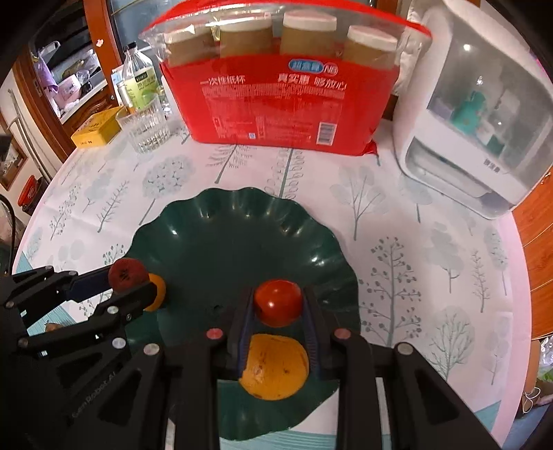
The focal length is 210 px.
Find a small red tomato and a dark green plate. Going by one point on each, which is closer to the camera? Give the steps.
Small red tomato: pixel (278, 303), depth: about 10.3 cm
Dark green plate: pixel (214, 224), depth: about 21.5 cm
Depths: 10.3 < 21.5
Closer: small red tomato
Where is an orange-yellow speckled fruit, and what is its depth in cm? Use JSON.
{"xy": [275, 368], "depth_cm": 11.7}
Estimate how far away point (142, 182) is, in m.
0.265
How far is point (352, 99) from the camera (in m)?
0.188
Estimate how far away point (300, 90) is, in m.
0.190
